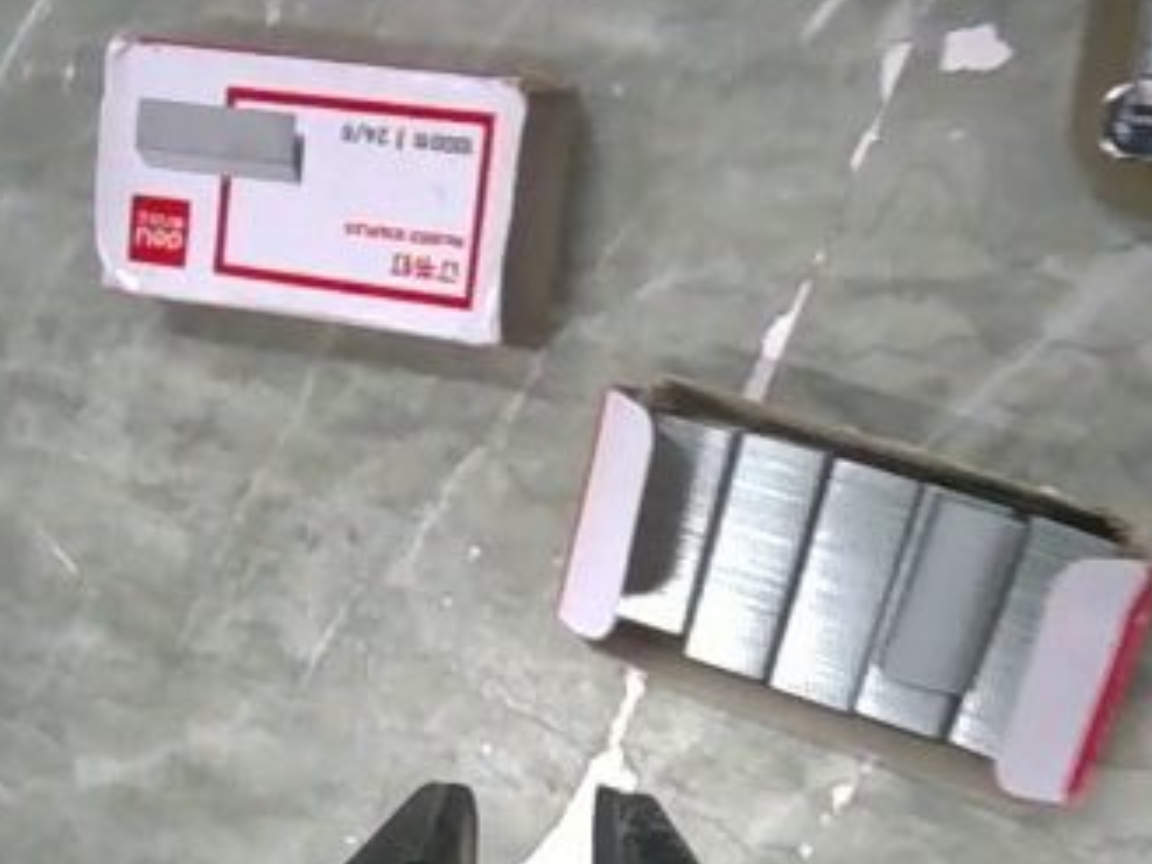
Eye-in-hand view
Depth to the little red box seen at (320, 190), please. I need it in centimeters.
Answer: Around 21.9 cm.
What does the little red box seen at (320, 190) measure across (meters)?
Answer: 0.036 m or so.
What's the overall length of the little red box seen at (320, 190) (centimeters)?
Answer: It's about 7.1 cm long.
